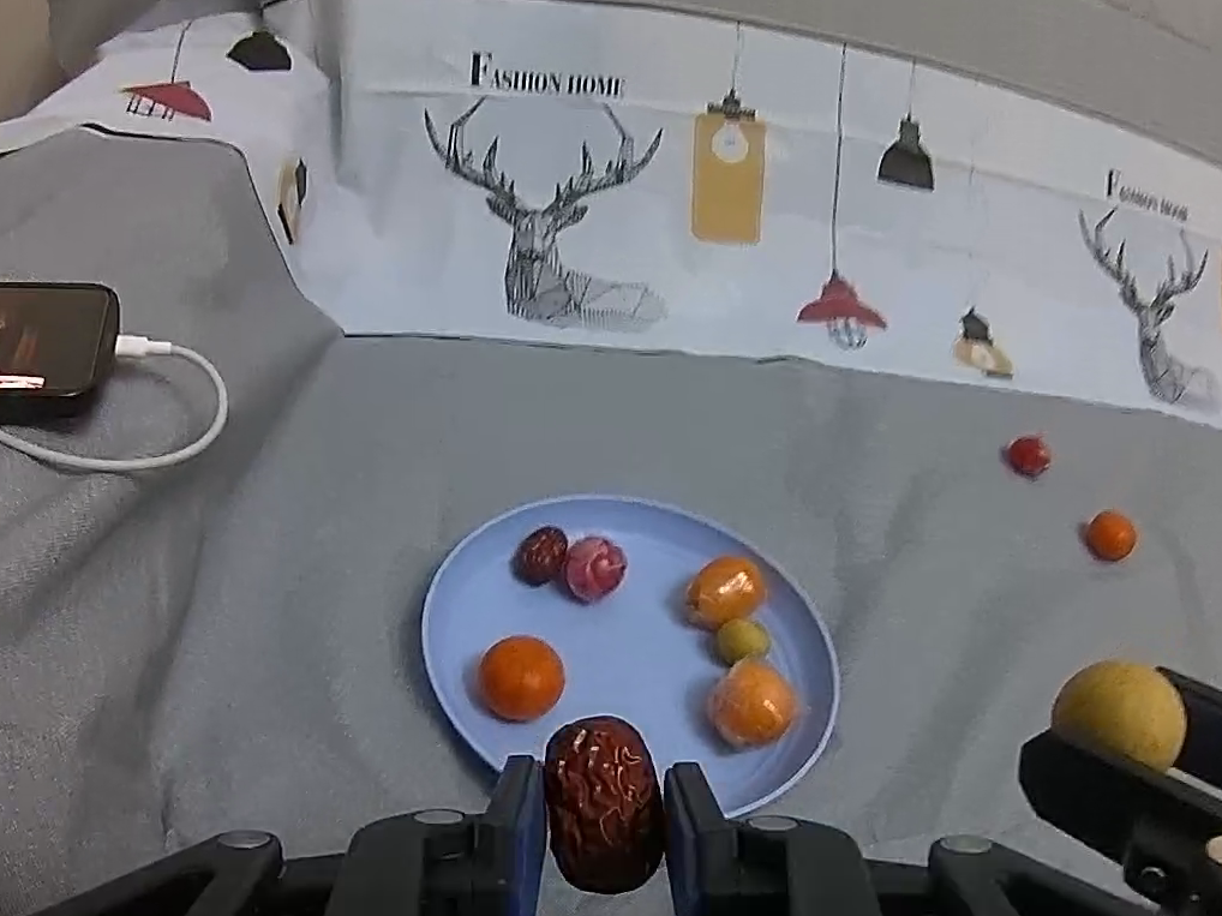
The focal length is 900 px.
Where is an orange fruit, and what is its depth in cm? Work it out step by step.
Pixel: (522, 675)
Edges: (478, 678), (564, 678)
Size in the image = 564 − 478 = 86 px
Physical size ≈ 3.9 cm
Depth = focal length × physical size / size in the image = 900 × 3.9 / 86 = 40.8 cm
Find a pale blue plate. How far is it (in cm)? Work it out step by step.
Pixel: (629, 648)
Edges: (424, 605), (838, 688)
Size in the image = √((838 − 424)² + (688 − 605)²) = 422 px
Physical size ≈ 20.6 cm
Depth = focal length × physical size / size in the image = 900 × 20.6 / 422 = 43.9 cm
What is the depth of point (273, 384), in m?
0.472
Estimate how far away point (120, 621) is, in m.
0.289
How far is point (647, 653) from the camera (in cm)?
44.9
